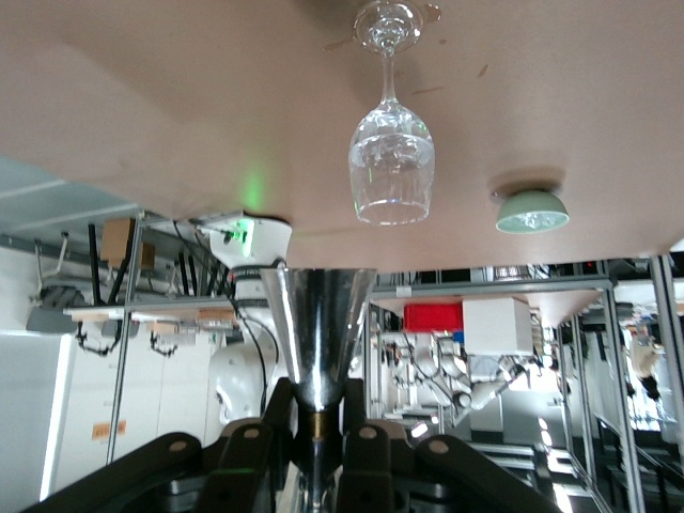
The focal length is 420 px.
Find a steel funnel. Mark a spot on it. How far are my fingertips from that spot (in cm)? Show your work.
Where the fingertips would meet: at (319, 417), depth ≈ 16.4 cm
Steel funnel: at (319, 305), depth ≈ 12.6 cm
Forward = object depth − fingertip depth = 12.6 − 16.4 = -3.8 cm
Right of the fingertips ≈ 0.2 cm
Down from the fingertips ≈ -4.9 cm
Total distance = √(forward² + right² + down²) = √((-3.8)² + 0.2² + (-4.9)²) = 6.2 cm
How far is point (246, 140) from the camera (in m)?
0.621
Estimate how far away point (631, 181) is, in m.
0.756
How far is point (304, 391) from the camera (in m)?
0.134
